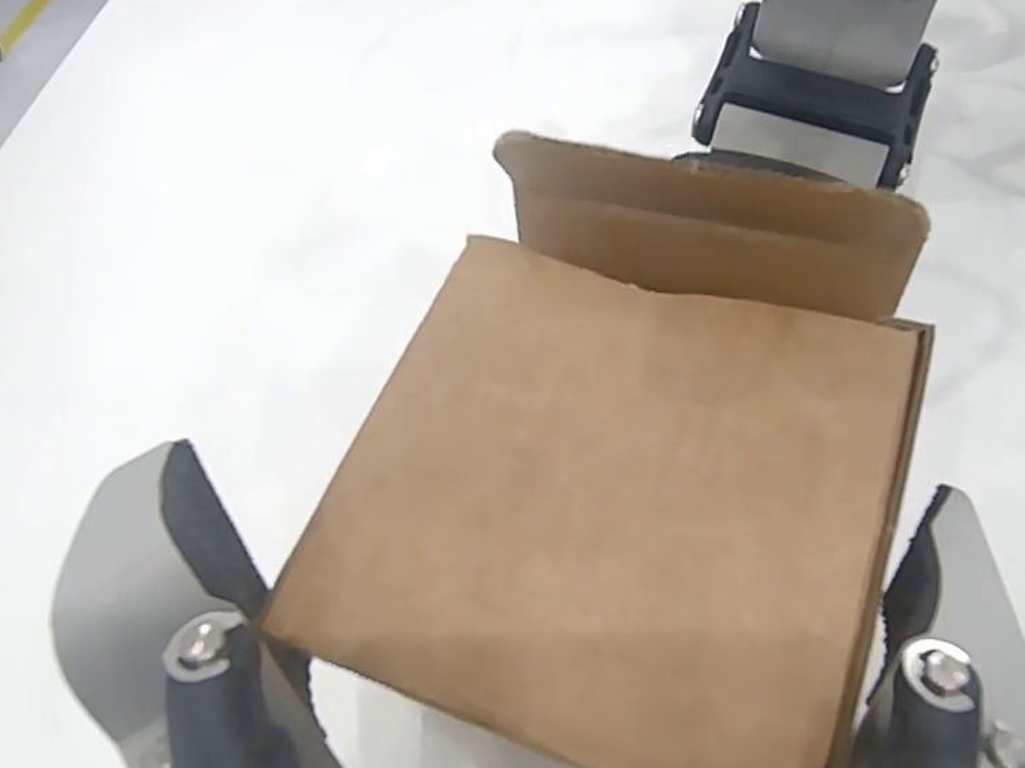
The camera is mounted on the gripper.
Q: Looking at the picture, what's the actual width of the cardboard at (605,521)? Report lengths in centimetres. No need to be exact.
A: approximately 9 centimetres
